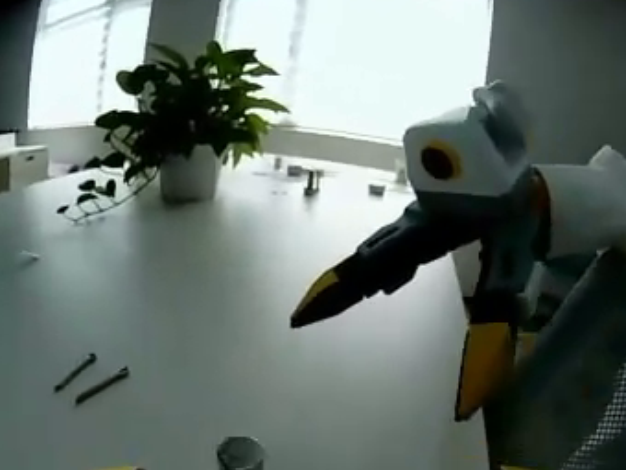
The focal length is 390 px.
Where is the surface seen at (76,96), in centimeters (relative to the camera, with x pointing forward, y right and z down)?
(302.9, -218.2, -140.4)

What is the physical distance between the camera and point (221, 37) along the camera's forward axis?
2.47m

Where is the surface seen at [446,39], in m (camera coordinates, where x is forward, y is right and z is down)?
(2.095, 0.802, -1.235)

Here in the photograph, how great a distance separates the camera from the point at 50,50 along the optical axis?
3000mm

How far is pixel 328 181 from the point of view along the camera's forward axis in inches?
51.21

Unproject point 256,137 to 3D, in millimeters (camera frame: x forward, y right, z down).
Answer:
(857, -124, -223)

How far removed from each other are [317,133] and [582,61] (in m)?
1.76

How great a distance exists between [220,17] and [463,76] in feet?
5.45

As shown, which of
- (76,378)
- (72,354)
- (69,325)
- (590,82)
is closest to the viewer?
(76,378)

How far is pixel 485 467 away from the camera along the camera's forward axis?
210 millimetres

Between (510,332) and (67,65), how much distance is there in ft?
13.57

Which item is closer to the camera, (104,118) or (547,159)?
(104,118)

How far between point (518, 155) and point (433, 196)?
0.06 m

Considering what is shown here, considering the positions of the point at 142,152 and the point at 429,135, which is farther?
the point at 142,152

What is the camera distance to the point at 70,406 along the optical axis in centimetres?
21.7

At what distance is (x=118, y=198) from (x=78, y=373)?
63.7 centimetres

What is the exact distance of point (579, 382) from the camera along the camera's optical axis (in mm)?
213

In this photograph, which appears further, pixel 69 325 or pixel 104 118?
pixel 104 118

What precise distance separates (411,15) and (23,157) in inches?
118.77

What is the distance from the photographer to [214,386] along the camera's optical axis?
0.879 ft

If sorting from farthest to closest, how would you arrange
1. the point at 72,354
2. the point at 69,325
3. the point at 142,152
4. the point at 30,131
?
the point at 30,131
the point at 142,152
the point at 69,325
the point at 72,354

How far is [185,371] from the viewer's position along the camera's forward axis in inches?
10.96

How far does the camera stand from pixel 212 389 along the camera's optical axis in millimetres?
263
